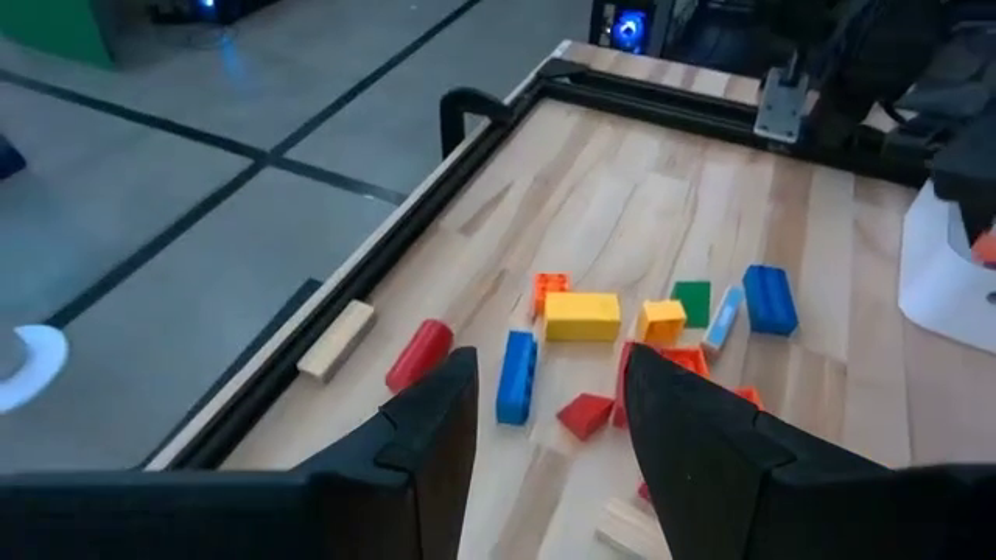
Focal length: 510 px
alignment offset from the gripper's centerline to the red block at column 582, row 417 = Right by 0.048m, down by 0.162m
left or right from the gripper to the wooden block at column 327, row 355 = Left
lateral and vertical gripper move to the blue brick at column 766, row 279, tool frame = Right by 0.227m, down by 0.095m
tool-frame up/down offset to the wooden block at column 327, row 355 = Down by 0.136m
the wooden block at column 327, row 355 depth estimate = 0.404m
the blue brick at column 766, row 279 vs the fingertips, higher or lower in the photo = Higher
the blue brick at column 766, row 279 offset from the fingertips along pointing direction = 0.333m
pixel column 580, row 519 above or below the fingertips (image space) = Below
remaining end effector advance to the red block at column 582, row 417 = 0.218m
